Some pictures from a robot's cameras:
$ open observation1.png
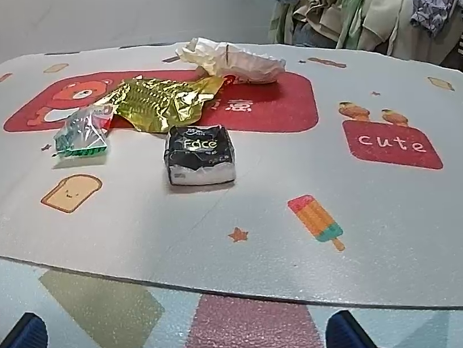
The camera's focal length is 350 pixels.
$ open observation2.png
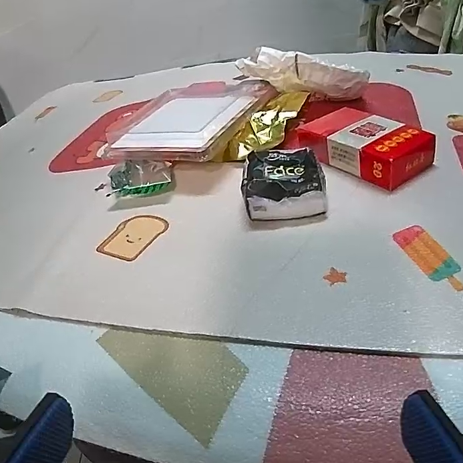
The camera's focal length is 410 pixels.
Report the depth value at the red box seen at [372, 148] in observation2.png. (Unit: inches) Roughly 9.8 inches from the viewpoint.
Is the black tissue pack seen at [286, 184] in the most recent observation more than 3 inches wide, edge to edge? No
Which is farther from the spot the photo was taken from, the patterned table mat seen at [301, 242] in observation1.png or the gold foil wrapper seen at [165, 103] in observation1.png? It would be the gold foil wrapper.
